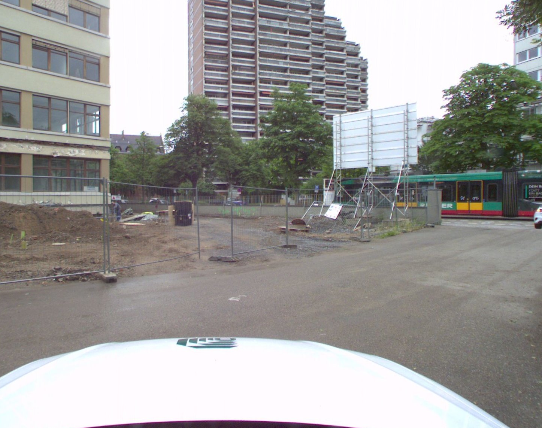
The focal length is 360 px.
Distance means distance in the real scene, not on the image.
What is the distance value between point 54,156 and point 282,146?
17.7 metres

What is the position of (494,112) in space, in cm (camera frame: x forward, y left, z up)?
(3522, -1848, 869)

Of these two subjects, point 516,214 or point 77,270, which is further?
point 516,214

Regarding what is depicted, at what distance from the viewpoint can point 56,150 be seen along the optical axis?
911 inches

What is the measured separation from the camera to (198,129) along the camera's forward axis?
127 ft

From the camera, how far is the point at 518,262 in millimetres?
9929

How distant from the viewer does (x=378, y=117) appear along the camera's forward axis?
23.4 m

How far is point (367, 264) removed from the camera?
9.49 meters

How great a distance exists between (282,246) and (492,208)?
2147 centimetres

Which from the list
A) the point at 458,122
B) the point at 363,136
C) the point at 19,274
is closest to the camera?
the point at 19,274

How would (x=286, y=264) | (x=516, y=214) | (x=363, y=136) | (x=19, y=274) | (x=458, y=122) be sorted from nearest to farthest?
(x=19, y=274) → (x=286, y=264) → (x=363, y=136) → (x=516, y=214) → (x=458, y=122)

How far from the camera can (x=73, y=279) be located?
659 cm

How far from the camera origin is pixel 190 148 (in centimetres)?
3896

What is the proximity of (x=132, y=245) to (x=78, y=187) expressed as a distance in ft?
54.2

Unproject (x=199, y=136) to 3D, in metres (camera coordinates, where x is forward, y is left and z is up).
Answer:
(37.83, 7.96, 8.16)

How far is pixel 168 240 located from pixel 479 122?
32338 millimetres

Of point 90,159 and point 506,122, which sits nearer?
point 90,159

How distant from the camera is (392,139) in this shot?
906 inches

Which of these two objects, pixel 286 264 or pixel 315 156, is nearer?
pixel 286 264

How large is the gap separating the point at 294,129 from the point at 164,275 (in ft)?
78.2

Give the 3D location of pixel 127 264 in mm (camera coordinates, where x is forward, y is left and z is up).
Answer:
(8518, 3590, -1248)

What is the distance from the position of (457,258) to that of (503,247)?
3341mm

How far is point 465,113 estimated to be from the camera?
120 ft
